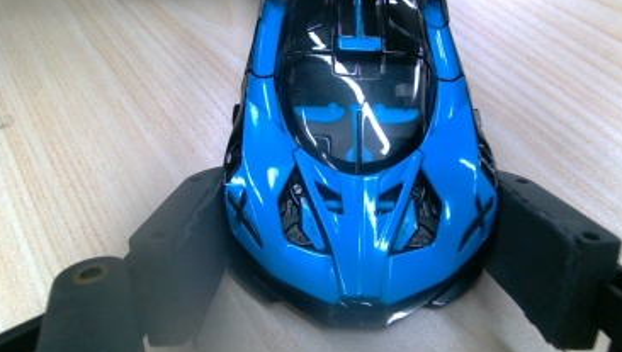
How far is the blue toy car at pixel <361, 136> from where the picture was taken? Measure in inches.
3.1
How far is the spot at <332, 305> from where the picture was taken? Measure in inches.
3.2
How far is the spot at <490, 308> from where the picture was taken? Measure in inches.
3.8
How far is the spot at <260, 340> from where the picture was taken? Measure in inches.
3.7
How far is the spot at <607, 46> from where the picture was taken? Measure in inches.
5.6
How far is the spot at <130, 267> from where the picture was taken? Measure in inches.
2.5
